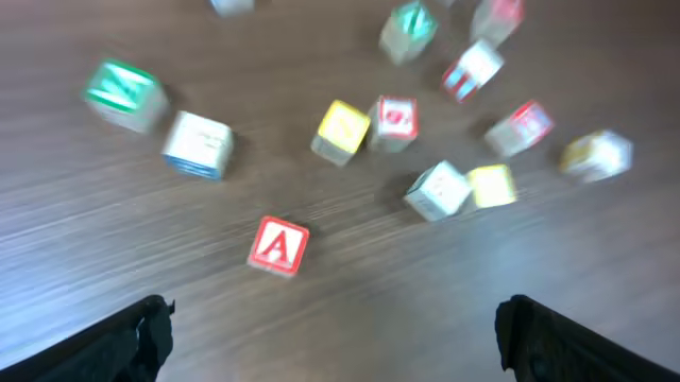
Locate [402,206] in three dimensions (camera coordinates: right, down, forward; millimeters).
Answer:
(53, 13, 304)

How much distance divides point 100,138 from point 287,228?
0.523 ft

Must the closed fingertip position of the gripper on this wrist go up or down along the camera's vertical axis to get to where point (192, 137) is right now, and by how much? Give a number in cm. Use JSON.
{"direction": "up", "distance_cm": 7.3}

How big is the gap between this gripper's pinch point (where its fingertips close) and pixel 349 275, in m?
0.182

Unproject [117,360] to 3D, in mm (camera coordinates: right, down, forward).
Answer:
(-49, 37, 74)

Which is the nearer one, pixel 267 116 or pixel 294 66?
pixel 267 116

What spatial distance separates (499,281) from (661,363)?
18.1 centimetres

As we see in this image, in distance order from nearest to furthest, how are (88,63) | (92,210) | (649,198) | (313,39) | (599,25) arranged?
(92,210), (88,63), (313,39), (649,198), (599,25)

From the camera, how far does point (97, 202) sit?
9.64 inches

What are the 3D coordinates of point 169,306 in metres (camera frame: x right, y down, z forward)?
(-0.119, 0.079, 0.237)

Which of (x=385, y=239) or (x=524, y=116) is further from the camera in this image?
(x=524, y=116)

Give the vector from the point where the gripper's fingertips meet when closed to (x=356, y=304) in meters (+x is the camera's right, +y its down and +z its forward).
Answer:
(0.013, 0.054, 0.173)

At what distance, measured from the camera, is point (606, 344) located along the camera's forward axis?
6.6 centimetres

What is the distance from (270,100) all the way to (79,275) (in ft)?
0.632

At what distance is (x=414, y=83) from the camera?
34.9cm

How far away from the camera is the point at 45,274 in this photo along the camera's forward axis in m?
0.225

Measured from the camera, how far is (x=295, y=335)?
9.88 inches

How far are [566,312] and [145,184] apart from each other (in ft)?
1.236

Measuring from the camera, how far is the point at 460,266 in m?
0.301

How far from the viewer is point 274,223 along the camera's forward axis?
24.2 cm

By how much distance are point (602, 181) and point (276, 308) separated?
36.9 cm

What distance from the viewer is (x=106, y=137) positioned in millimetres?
260

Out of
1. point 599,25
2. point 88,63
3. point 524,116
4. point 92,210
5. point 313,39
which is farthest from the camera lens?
point 599,25

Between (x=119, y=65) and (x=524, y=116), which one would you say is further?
(x=524, y=116)

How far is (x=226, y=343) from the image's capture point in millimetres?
239

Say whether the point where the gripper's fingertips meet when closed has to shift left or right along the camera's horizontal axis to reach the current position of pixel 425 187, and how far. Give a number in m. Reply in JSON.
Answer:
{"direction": "right", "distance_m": 0.069}

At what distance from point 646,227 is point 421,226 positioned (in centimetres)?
27.0
